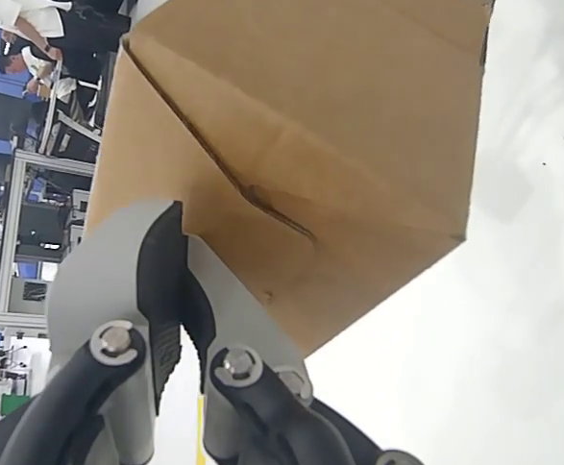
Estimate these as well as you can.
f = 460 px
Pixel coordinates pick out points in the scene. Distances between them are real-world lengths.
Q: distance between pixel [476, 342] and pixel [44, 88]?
3.45 m
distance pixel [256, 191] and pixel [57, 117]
3.32 m
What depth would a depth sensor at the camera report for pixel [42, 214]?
3.43 m
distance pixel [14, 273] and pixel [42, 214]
0.76 m
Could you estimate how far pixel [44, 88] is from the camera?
3.07 m
